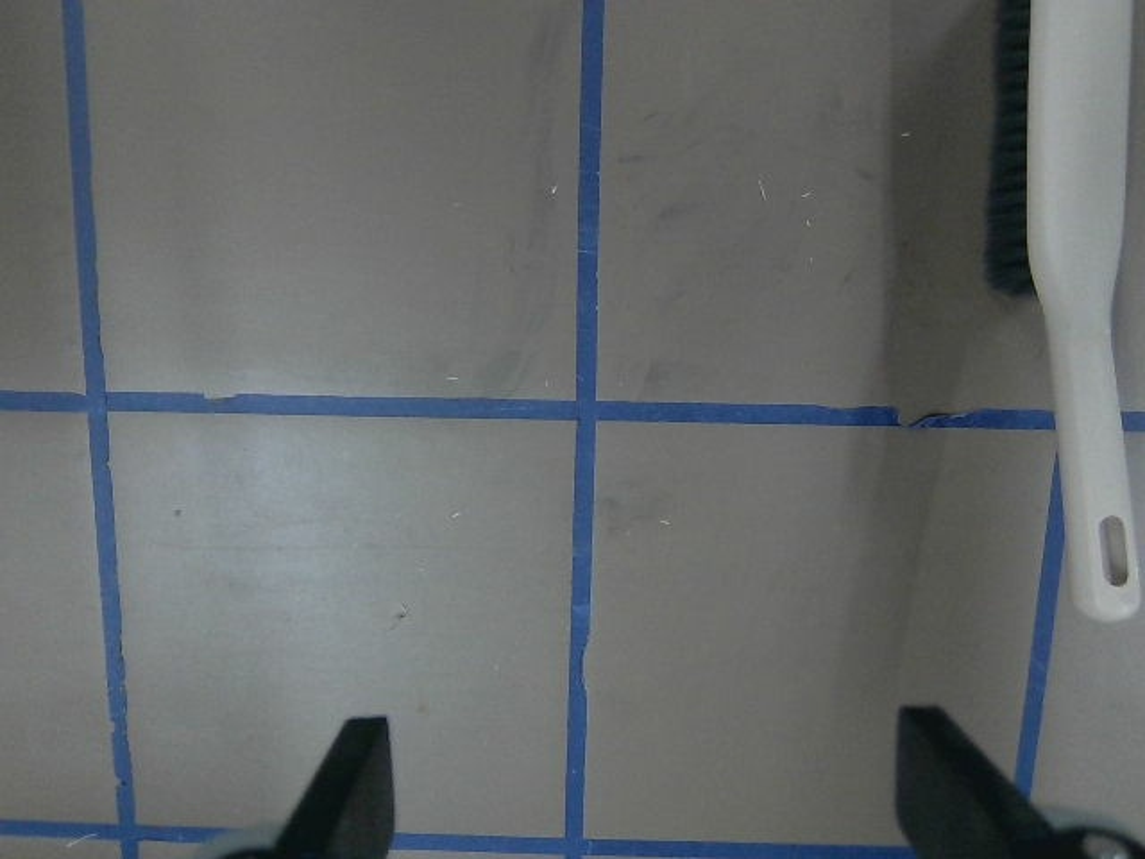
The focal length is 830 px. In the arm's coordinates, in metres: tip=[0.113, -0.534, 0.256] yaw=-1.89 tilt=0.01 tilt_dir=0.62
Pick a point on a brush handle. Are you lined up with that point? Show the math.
Brush handle: at (1102, 562)
Going straight down, the gripper lands at: (609, 497)
Error right in the image ~ 0.196 m
Error up in the image ~ -0.015 m
Image right, in the arm's axes = (cos(yaw), sin(yaw)) = (cos(-1.89), sin(-1.89)) = (-0.314, -0.949)
Image up, in the arm's axes = (-sin(yaw), cos(yaw)) = (0.949, -0.314)
Move = error right * image right + error up * image up = 0.196 * (-0.314, -0.949) + (-0.015) * (0.949, -0.314) = (-0.076, -0.181) m
Target = tip + move = (0.113, -0.534) + (-0.076, -0.181) = (0.037, -0.715) m
Length of the move = sqrt((-0.076)**2 + (-0.181)**2) = 0.196 m
Lined up (within 0.02 m)? 0.196 >= 0.02, so no
